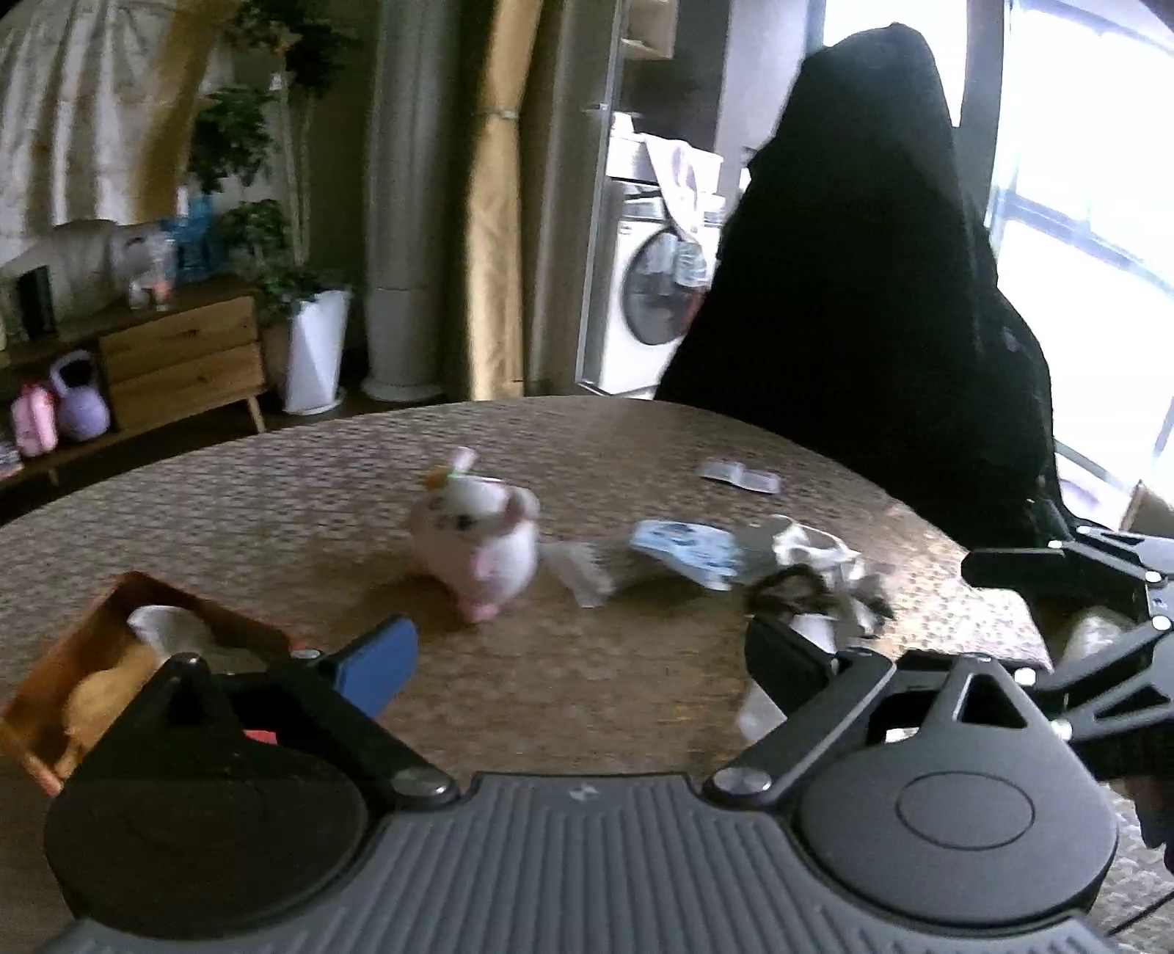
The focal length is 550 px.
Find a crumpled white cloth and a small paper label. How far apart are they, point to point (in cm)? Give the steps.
Crumpled white cloth: pixel (807, 547), depth ≈ 47.5 cm
Small paper label: pixel (737, 473), depth ≈ 63.4 cm
Offset across the image ≈ 7.6 cm
Depth offset = 63.4 − 47.5 = 15.9 cm
Straight-line distance = √(offset across the image² + depth offset²) = √(7.6² + 15.9²) = 17.6 cm
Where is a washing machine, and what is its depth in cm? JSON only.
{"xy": [652, 293], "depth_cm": 198.7}
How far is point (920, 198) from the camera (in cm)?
63.8
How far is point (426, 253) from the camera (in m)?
1.576
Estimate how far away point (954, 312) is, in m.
0.673
